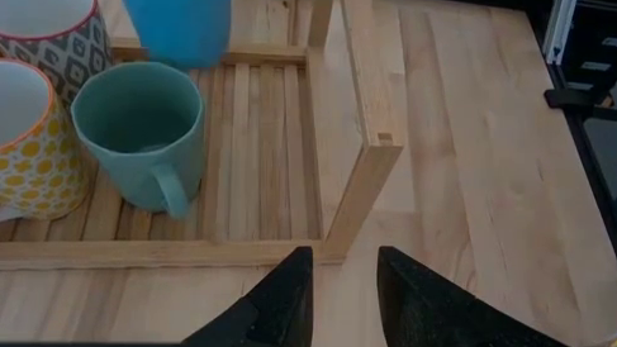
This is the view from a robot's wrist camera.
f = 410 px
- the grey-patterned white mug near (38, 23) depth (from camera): 0.325 meters.
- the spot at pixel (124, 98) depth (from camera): 0.325 meters.
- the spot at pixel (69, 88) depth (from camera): 0.353 meters.
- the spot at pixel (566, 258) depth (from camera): 0.384 meters.
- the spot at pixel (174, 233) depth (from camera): 0.349 meters.
